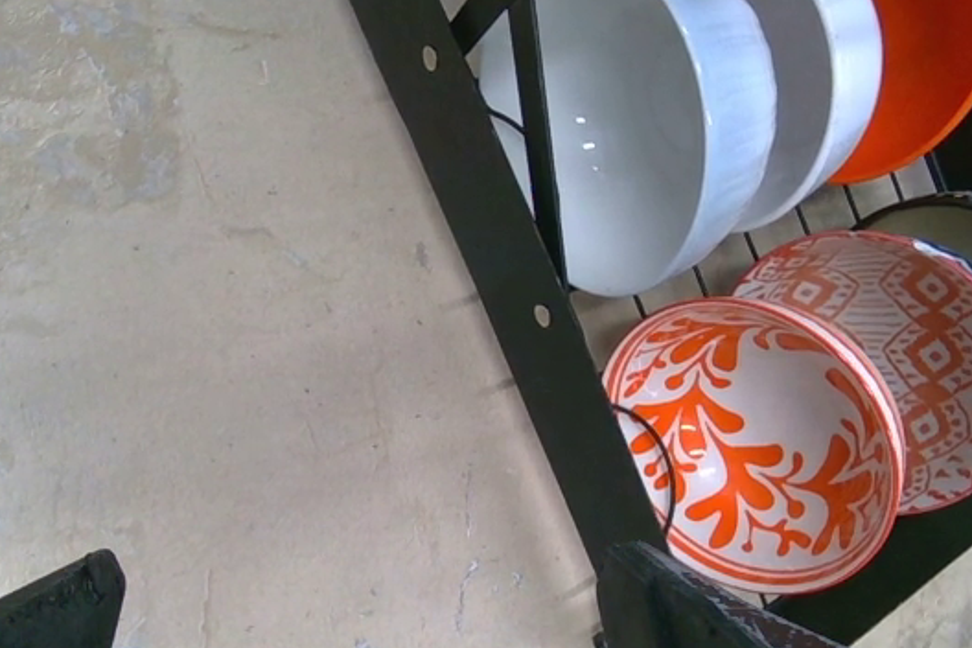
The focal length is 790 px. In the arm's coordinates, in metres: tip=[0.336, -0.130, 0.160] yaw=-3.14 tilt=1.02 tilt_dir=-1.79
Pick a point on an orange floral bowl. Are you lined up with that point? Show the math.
Orange floral bowl: pixel (757, 394)
Spot straight below the gripper: (248, 556)
Gap right in the picture ~ 0.165 m
Gap up in the picture ~ 0.059 m
Picture right, in the arm's axes = (cos(yaw), sin(yaw)) = (cos(-3.14), sin(-3.14)) = (-1.000, -0.002)
Picture up, in the arm's axes = (-sin(yaw), cos(yaw)) = (0.002, -1.000)
Move = gap right * picture right + gap up * picture up = 0.165 * (-1.000, -0.002) + 0.059 * (0.002, -1.000) = (-0.165, -0.059) m
Goal = tip + move = (0.336, -0.130) + (-0.165, -0.059) = (0.171, -0.189) m
Distance to move = sqrt((-0.165)**2 + (-0.059)**2) = 0.175 m
Lined up (within 0.02 m)? 0.175 >= 0.02, so no
